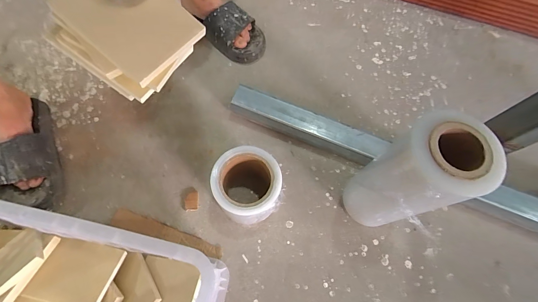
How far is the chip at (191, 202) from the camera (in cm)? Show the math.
Endpoints: (191, 191), (191, 210)
Actual size ≈ 3.6 cm
Size in the image = 210 - 191 = 19 px
Focal length ≈ 270 px
Distance = focal length * actual size / size in the image = 270 * 3.6 / 19 = 51.2 cm
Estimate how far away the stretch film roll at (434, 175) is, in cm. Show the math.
Endpoints: (342, 197), (503, 148)
Actual size ≈ 25.2 cm
Size in the image = sqrt((503 - 342)^2 + (197 - 148)^2) = 168 px
Distance = focal length * actual size / size in the image = 270 * 25.2 / 168 = 40.5 cm
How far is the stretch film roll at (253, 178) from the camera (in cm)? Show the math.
Endpoints: (246, 145), (246, 224)
Actual size ≈ 13.6 cm
Size in the image = 224 - 145 = 79 px
Distance = focal length * actual size / size in the image = 270 * 13.6 / 79 = 46.5 cm
